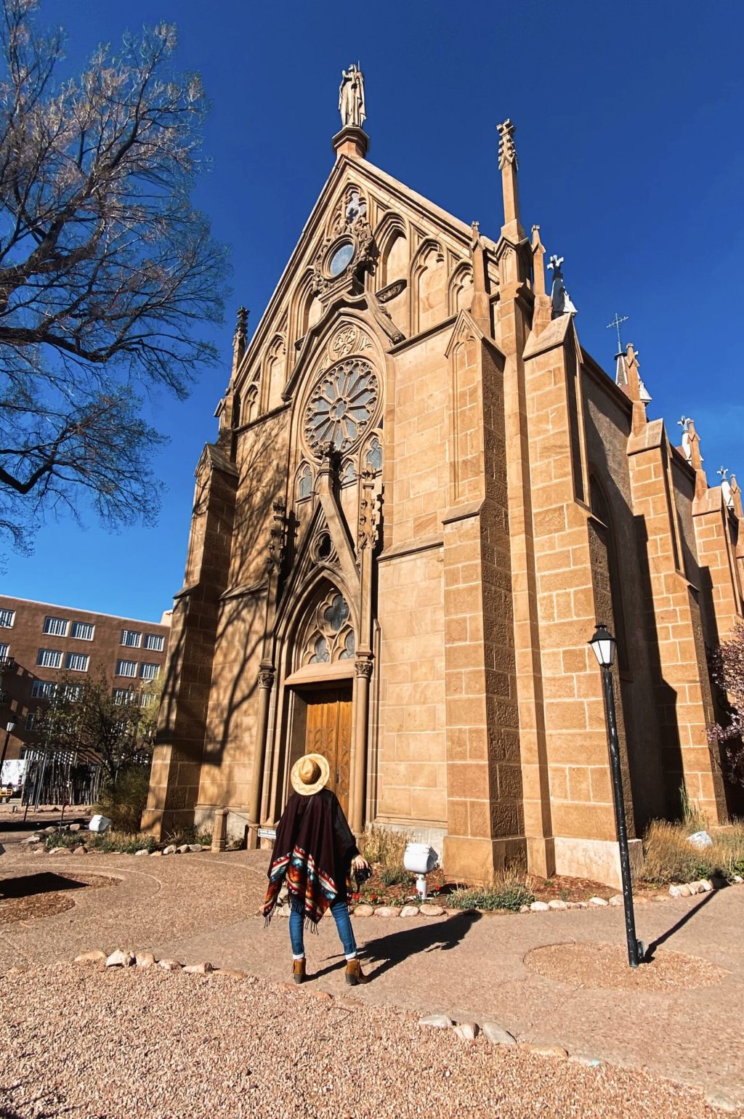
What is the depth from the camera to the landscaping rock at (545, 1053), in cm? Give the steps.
Edges: (527, 1049), (568, 1054)
True size across the view ≈ 23.2 cm
Apparent size = √((568 - 527)² + (1054 - 1049)²) = 41 px
Focal length ≈ 640 px
Distance = focal length · true size / apparent size = 640 · 23.2 / 41 = 362.1 cm
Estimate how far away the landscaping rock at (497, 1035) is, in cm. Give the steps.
Edges: (482, 1024), (515, 1044)
True size across the view ≈ 22.8 cm
Apparent size = √((515 - 482)² + (1044 - 1024)²) = 39 px
Distance = focal length · true size / apparent size = 640 · 22.8 / 39 = 374.2 cm
